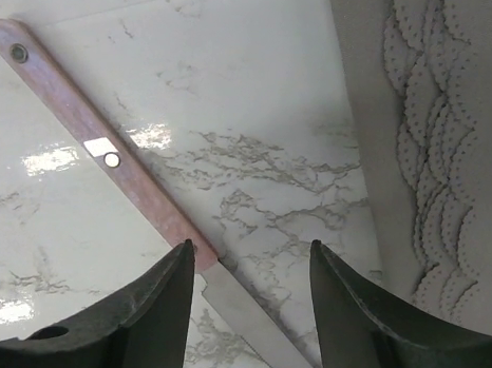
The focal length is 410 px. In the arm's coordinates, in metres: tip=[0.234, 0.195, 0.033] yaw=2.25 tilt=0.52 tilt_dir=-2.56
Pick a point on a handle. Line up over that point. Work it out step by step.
Handle: pixel (11, 36)
Spot straight below the gripper: (248, 226)
Gap right in the picture ≈ -0.081 m
Gap up in the picture ≈ 0.075 m
Picture right, in the arm's axes = (cos(yaw), sin(yaw)) = (cos(2.25), sin(2.25)) = (-0.628, 0.778)
Picture up, in the arm's axes = (-sin(yaw), cos(yaw)) = (-0.778, -0.628)
Move = gap right × picture right + gap up × picture up = -0.081 × (-0.628, 0.778) + 0.075 × (-0.778, -0.628) = (-0.007, -0.110) m
Goal = tip + move = (0.234, 0.195) + (-0.007, -0.110) = (0.227, 0.085) m
Distance to move = √((-0.007)² + (-0.110)²) = 0.110 m
Lined up already (within 0.02 m)? 0.110 ≥ 0.02, so no
